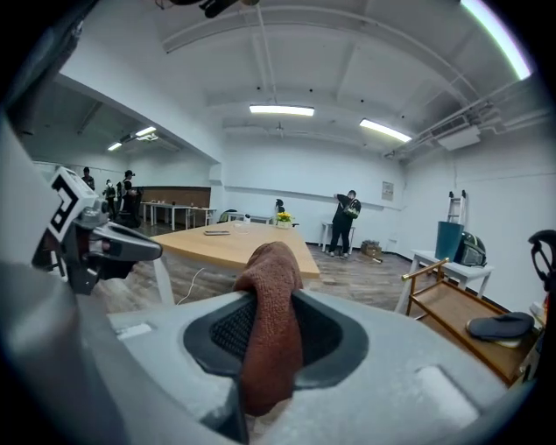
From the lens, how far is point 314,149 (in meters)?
3.311

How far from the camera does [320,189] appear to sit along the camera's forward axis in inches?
135.62

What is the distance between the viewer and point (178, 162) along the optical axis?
12.189 ft

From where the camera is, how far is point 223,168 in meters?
3.530

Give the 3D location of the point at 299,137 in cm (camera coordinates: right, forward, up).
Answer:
(58.2, 330.5, 236.6)

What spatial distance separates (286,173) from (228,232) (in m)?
3.008

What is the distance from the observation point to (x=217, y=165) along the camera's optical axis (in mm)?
3415

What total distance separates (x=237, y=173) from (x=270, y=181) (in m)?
0.986

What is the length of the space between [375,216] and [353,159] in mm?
1778

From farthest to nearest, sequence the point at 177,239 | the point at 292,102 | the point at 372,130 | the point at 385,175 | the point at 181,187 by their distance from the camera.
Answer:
the point at 181,187 → the point at 385,175 → the point at 372,130 → the point at 292,102 → the point at 177,239

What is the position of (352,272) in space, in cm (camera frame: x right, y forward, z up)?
(131.2, 206.3, -88.9)

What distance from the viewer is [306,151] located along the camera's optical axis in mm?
3344

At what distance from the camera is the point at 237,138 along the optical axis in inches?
135.35

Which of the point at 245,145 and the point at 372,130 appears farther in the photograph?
the point at 245,145

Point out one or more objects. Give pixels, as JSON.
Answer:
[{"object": "cloth", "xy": [271, 322]}]

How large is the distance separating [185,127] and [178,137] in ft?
0.821

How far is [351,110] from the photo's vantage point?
2017mm

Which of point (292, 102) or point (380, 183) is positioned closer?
point (292, 102)
